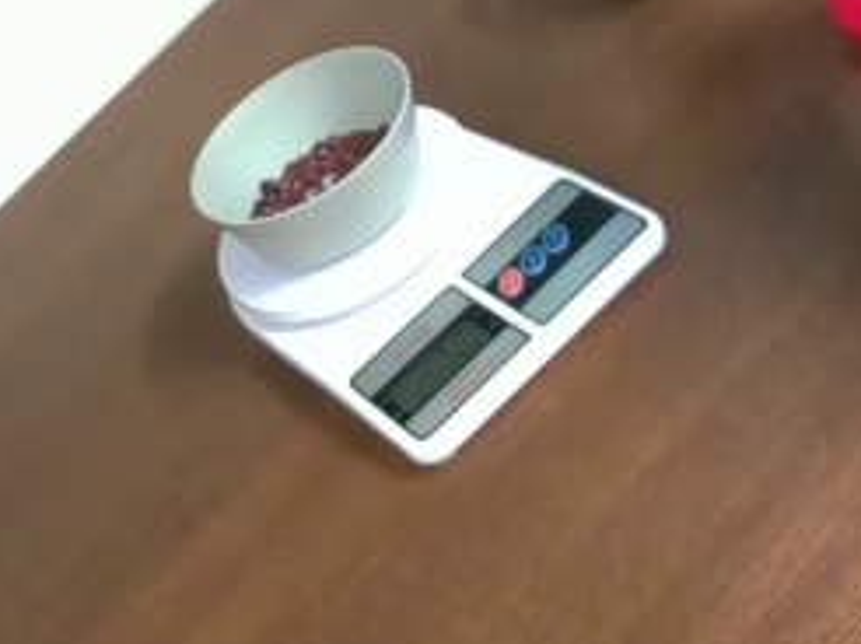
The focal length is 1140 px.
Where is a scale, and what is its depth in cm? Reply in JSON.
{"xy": [425, 327], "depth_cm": 52.5}
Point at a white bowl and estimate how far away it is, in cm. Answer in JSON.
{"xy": [341, 96], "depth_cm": 58.9}
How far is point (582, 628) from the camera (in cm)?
42.2
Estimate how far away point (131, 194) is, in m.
0.784
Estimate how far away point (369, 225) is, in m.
0.536
